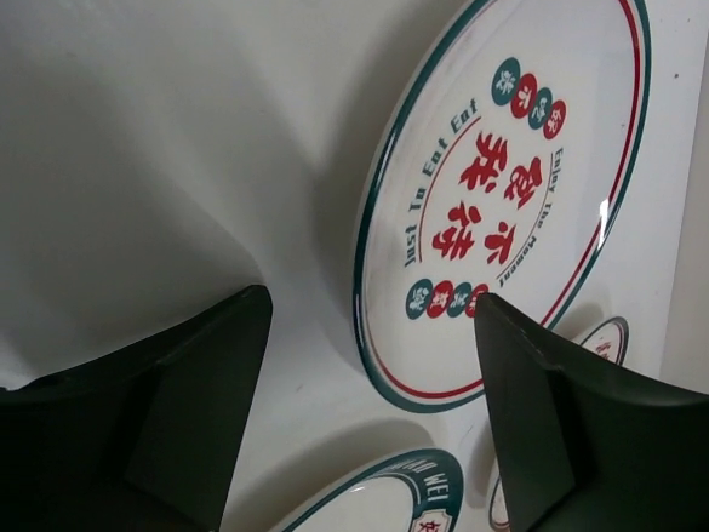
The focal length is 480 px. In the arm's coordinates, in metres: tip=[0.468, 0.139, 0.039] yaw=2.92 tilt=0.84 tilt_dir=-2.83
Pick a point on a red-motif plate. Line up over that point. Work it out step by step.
Red-motif plate: at (504, 161)
Where the gripper would land: (362, 294)
Gap right in the picture ≈ 0.094 m
Gap up in the picture ≈ 0.018 m
Picture right, in the arm's axes = (cos(yaw), sin(yaw)) = (cos(2.92), sin(2.92)) = (-0.976, 0.220)
Picture up, in the arm's axes = (-sin(yaw), cos(yaw)) = (-0.220, -0.976)
Move = gap right * picture right + gap up * picture up = 0.094 * (-0.976, 0.220) + 0.018 * (-0.220, -0.976) = (-0.096, 0.003) m
Target = tip + move = (0.468, 0.139) + (-0.096, 0.003) = (0.372, 0.142) m
Length of the move = sqrt((-0.096)^2 + 0.003^2) = 0.096 m
Lined up before moving (within 0.02 m)? 0.096 >= 0.02, so no
